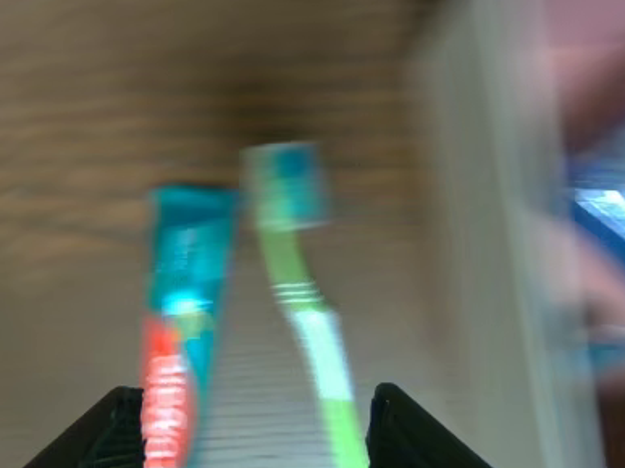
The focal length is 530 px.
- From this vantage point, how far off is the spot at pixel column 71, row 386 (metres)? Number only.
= 0.221
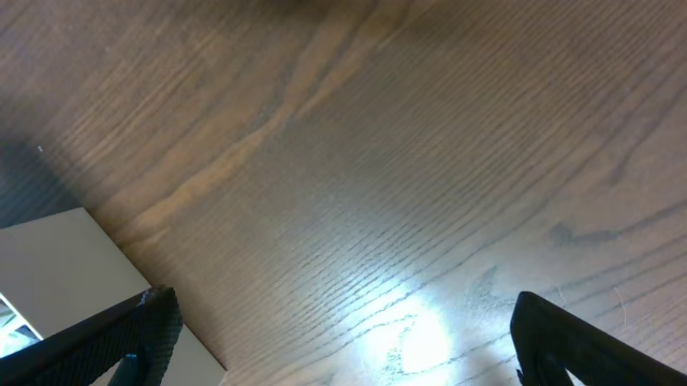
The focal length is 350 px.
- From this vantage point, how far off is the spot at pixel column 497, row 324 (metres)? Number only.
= 0.276
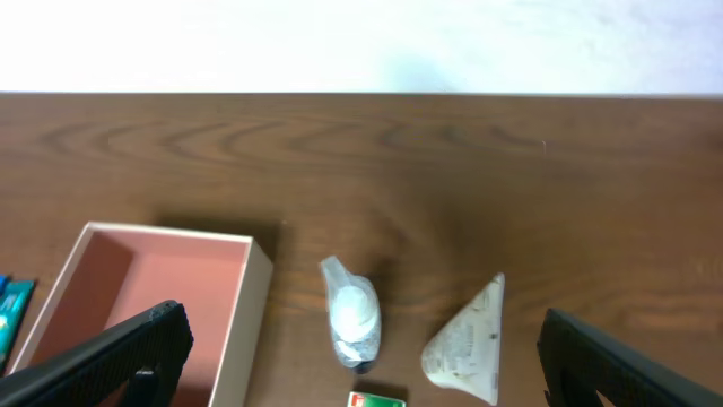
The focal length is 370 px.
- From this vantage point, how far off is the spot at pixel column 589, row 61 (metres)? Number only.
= 0.523
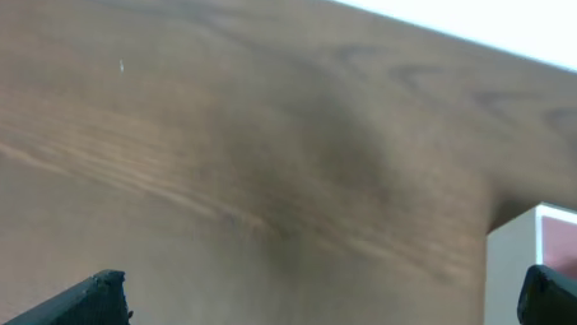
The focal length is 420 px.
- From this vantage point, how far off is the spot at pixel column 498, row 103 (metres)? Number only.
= 0.520
